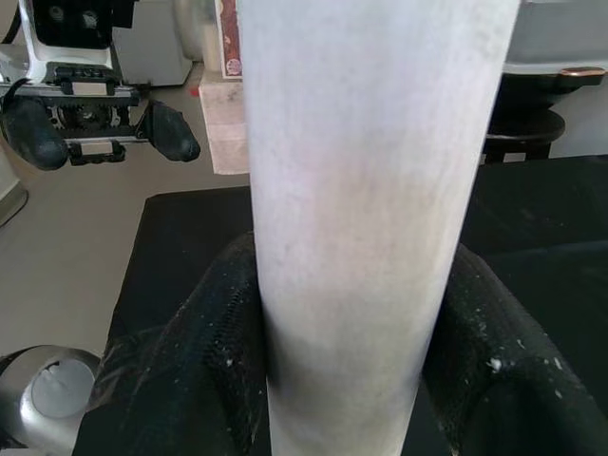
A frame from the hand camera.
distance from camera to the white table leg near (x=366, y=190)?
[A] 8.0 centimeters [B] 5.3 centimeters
B
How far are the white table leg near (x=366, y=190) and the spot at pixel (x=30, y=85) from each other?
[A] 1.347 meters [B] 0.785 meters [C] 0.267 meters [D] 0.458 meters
C
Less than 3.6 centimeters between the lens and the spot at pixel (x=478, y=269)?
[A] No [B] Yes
A
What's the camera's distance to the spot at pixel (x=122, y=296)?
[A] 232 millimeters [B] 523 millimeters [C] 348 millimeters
C
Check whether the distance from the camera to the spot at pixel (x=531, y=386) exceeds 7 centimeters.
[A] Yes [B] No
B
